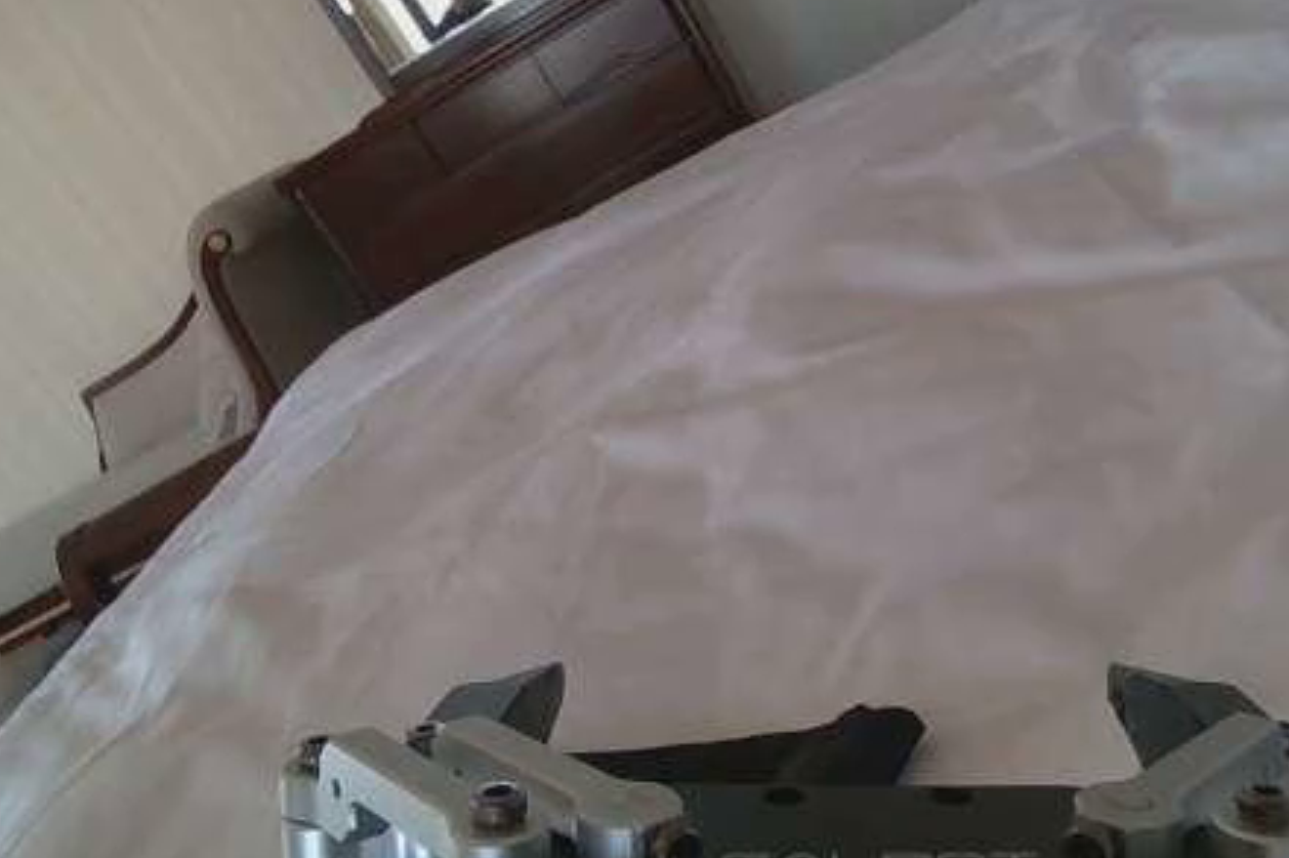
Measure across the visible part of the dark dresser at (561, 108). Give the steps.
Real span: about 112.1 cm
Edge pixels: (327, 237), (700, 33)
Span in the image = sqrt((700 - 327)^2 + (237 - 33)^2) = 425 px
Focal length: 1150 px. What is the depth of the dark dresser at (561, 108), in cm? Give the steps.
Distance from the camera = focal length * real span / span in the image = 1150 * 112.1 / 425 = 303.3 cm
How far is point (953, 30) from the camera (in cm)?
135.2
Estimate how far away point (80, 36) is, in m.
3.279
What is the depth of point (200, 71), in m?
3.323
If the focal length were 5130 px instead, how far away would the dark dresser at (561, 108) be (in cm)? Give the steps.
Distance from the camera = focal length * real span / span in the image = 5130 * 112.1 / 425 = 1353.1 cm
